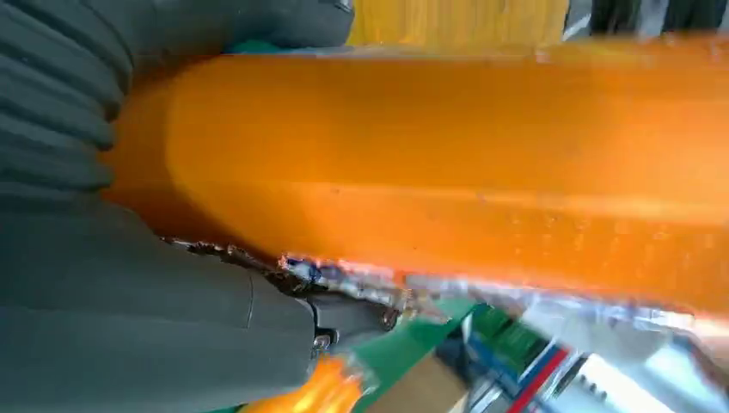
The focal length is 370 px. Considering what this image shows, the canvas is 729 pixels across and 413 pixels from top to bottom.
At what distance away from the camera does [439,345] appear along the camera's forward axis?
33.60 inches

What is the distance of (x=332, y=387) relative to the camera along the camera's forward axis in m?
0.465

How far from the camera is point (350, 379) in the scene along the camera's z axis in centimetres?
50.1

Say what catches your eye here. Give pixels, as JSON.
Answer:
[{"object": "bottle", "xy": [474, 171]}]

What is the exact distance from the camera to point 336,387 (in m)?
0.477
